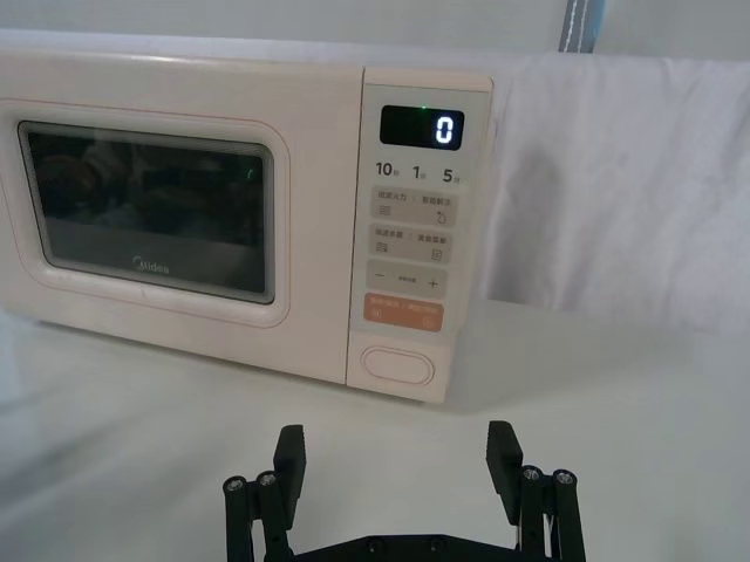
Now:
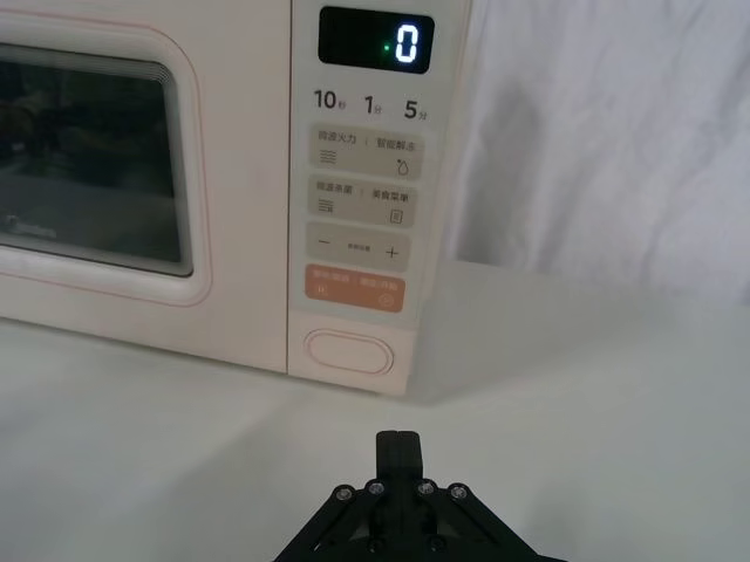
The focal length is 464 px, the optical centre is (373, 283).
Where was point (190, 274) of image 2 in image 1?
[271, 302]
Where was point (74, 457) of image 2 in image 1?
[183, 441]
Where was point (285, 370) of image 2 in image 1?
[344, 382]
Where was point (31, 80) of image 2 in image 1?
[168, 158]
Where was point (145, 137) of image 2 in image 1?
[247, 197]
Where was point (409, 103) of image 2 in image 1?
[446, 171]
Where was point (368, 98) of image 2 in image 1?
[416, 168]
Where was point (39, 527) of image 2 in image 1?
[165, 487]
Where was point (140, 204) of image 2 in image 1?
[237, 247]
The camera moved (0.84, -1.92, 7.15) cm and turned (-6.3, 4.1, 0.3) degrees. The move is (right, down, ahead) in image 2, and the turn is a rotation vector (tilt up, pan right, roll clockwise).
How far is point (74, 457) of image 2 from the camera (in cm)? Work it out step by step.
Same point in image 1: (183, 441)
Lens distortion: small
Without the rotation = (183, 441) rotated by (6.3, -4.1, -0.3) degrees = (150, 391)
Parallax in x = 150 - 74 = 76 px
Pixels from centre = 150 - 373 = -223 px
Depth = (focal length * move right - pixels from centre * move ahead) / parallax = (464 * 0.84 - (-223) * 7.15) / 76 = (389.76 - (-1594.45)) / 76 = 1984.21 / 76 = 26.1 cm
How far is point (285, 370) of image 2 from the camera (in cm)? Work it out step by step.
Same point in image 1: (344, 382)
Lens distortion: small
Without the rotation = (344, 382) rotated by (6.3, -4.1, -0.3) degrees = (312, 330)
Parallax in y = 330 - 370 = -40 px
Pixels from centre = 330 - 283 = 47 px
Depth = (focal length * move down - pixels from centre * move ahead) / parallax = (464 * (-1.92) - 47 * 7.15) / (-40) = (-890.88 - 336.05) / (-40) = -1226.93 / (-40) = 30.7 cm
